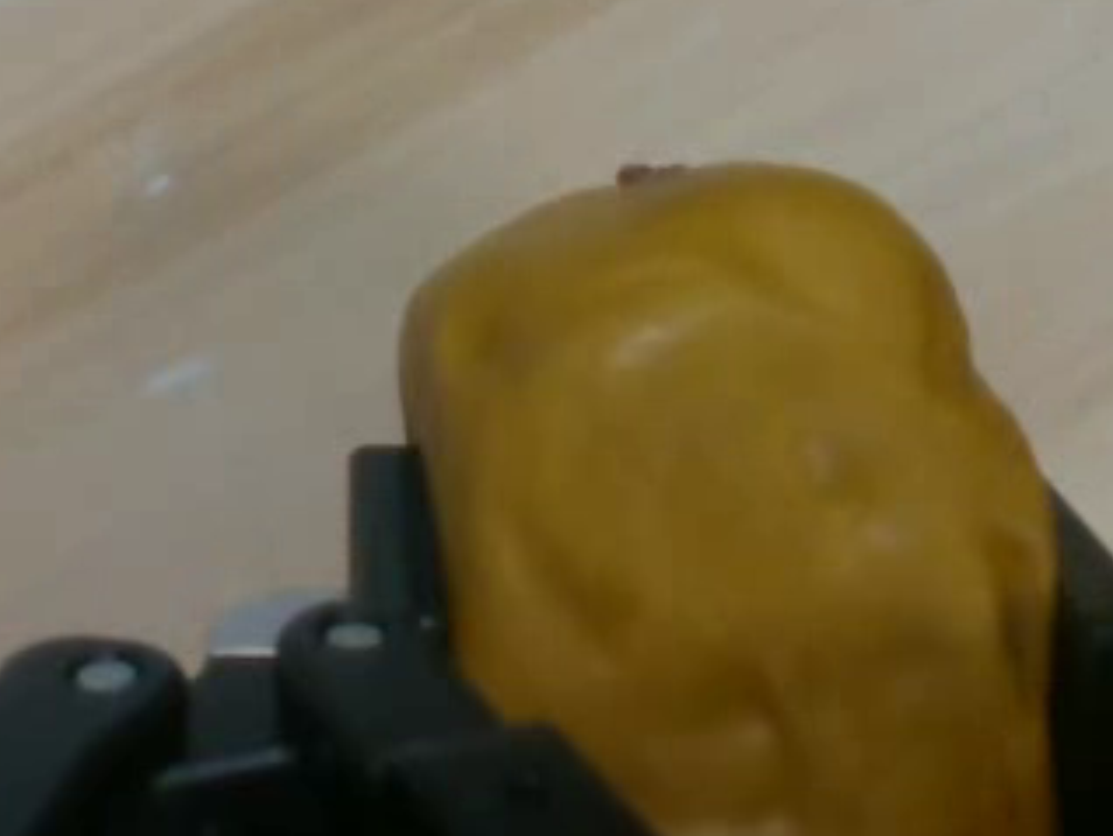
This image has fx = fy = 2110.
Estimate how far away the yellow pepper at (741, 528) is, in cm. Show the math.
Actual size ≈ 4.4 cm
Edges: (443, 545), (1048, 512)
Apparent size = sqrt((1048 - 443)^2 + (545 - 512)^2) = 606 px
Depth = focal length * actual size / apparent size = 2110 * 4.4 / 606 = 15.3 cm
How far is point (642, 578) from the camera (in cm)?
14.7
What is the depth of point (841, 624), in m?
0.144
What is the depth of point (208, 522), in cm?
27.2
